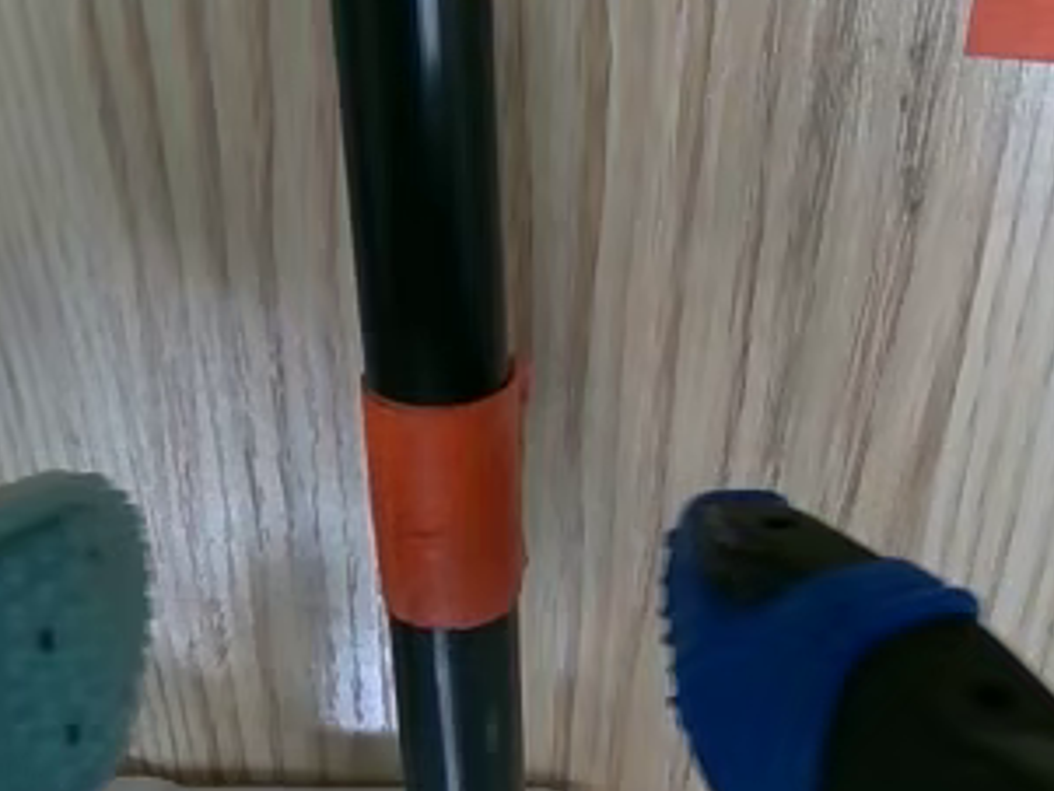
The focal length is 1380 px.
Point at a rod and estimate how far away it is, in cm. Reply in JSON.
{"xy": [407, 85], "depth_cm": 9.7}
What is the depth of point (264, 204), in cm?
12.6
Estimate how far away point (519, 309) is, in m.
0.133
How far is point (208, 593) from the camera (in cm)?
15.4
